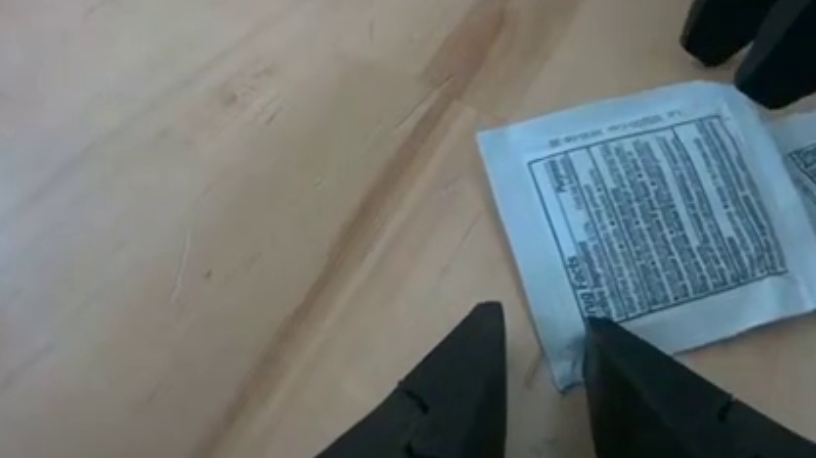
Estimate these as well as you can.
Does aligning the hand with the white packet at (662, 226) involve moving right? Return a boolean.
True
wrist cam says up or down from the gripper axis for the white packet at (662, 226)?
Up.
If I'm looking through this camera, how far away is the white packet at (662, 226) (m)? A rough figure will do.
0.12 meters.
